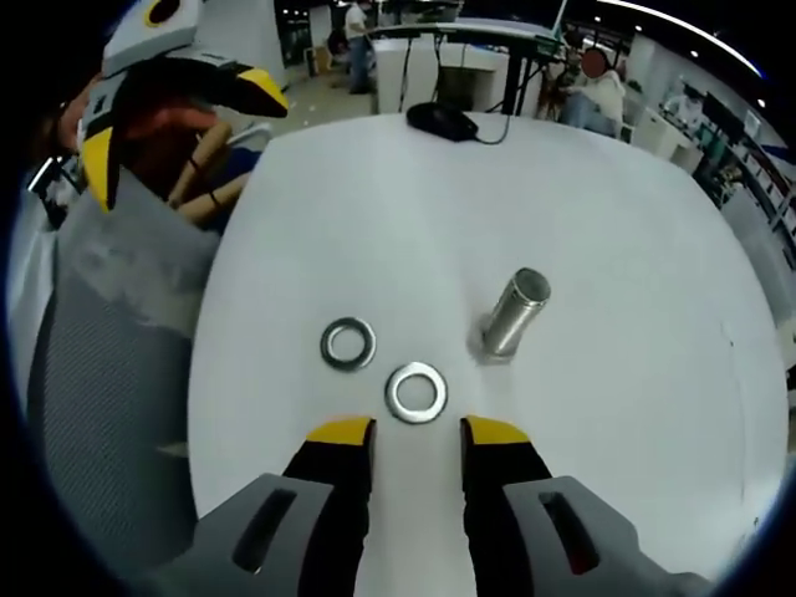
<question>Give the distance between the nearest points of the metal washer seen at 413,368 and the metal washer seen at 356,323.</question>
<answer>1.7 cm</answer>
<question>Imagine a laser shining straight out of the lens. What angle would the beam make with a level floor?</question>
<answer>59 deg</answer>
